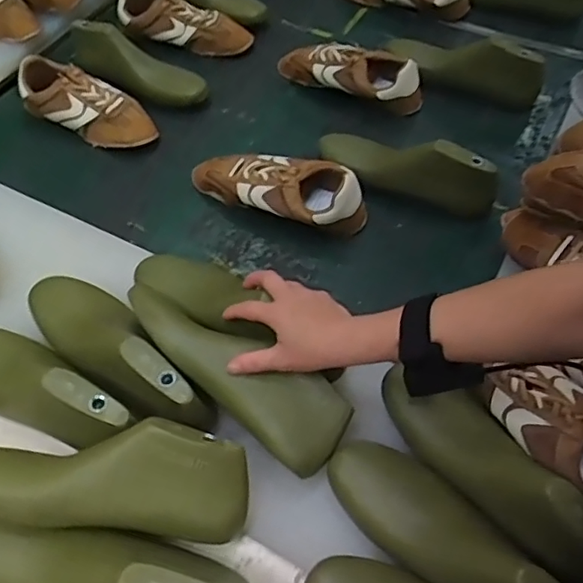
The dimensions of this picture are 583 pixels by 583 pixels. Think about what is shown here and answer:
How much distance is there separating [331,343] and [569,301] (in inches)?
7.63

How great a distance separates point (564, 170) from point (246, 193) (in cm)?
39.3

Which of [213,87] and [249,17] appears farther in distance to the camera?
[249,17]

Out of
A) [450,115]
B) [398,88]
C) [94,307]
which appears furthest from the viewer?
[450,115]

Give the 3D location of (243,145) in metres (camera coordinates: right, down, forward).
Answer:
(-0.076, -0.233, 0.909)

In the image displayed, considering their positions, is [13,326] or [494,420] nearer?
[494,420]

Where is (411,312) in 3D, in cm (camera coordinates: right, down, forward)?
(10.2, 1.8, 48.2)

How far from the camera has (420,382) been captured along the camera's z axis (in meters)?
0.510

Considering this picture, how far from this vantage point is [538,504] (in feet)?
1.543

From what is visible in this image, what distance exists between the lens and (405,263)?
77.5cm

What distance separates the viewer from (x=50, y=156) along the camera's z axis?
84.8 centimetres

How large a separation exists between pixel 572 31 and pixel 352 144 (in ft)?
1.956

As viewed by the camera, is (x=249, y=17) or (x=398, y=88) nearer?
(x=398, y=88)

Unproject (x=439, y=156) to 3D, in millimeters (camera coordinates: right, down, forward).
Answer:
(199, -181, 768)

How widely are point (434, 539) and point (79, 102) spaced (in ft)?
2.558

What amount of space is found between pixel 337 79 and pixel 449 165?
0.269 metres

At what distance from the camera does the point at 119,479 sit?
472mm

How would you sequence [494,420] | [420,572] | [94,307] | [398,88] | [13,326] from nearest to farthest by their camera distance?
1. [420,572]
2. [494,420]
3. [94,307]
4. [13,326]
5. [398,88]

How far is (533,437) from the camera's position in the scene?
532mm

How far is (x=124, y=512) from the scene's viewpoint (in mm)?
476

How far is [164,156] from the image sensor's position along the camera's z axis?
2.944 ft

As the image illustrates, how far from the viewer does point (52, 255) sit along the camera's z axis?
28.80 inches

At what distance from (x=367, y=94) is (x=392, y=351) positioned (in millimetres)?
566
